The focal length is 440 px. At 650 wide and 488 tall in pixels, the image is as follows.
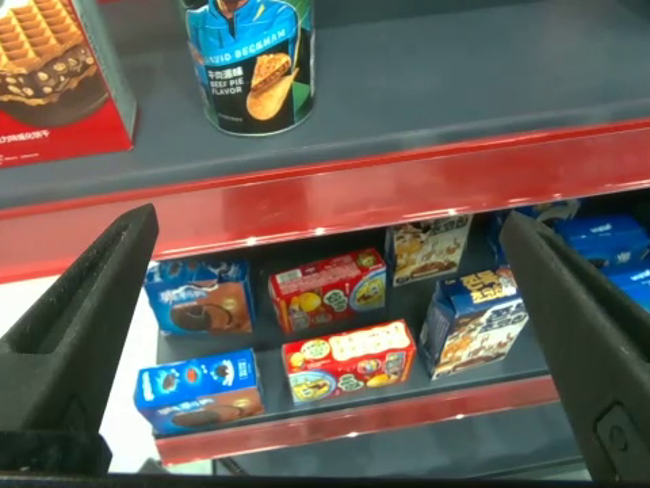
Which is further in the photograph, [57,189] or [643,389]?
[57,189]

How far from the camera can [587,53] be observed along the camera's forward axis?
294 mm

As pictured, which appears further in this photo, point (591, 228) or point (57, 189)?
point (591, 228)

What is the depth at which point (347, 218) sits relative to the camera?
0.817 feet

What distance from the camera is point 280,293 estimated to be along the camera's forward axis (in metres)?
0.575

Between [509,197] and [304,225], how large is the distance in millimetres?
117

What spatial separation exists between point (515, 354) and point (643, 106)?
15.84 inches

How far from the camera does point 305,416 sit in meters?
0.551

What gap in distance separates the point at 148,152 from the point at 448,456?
0.901 metres

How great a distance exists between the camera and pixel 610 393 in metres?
0.085

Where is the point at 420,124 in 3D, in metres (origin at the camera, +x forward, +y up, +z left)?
(0.249, 0.066, -0.052)

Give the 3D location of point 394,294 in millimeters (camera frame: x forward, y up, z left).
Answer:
(665, -76, -102)

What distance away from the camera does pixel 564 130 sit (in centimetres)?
24.5

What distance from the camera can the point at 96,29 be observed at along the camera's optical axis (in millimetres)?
209

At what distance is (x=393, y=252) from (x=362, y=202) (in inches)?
15.07

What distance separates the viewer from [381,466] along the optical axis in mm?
890

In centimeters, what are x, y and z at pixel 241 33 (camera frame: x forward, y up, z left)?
(20.3, 9.7, 3.9)

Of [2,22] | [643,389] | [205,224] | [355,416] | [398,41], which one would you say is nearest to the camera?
[643,389]

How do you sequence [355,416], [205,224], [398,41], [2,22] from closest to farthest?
[2,22]
[205,224]
[398,41]
[355,416]

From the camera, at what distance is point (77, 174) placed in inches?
9.05

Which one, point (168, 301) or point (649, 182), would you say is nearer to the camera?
point (649, 182)

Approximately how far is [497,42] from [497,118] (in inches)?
3.47

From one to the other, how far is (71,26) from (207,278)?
412 millimetres
